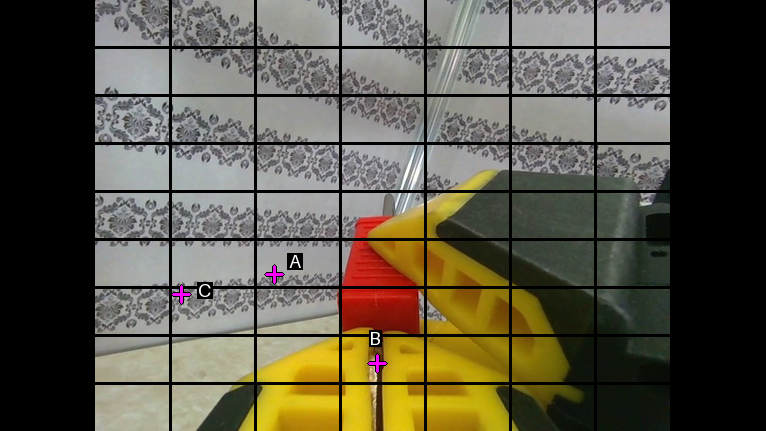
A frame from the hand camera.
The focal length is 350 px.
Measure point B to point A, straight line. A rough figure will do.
About 63cm
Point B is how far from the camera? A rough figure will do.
About 8cm
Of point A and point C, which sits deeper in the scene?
Point A
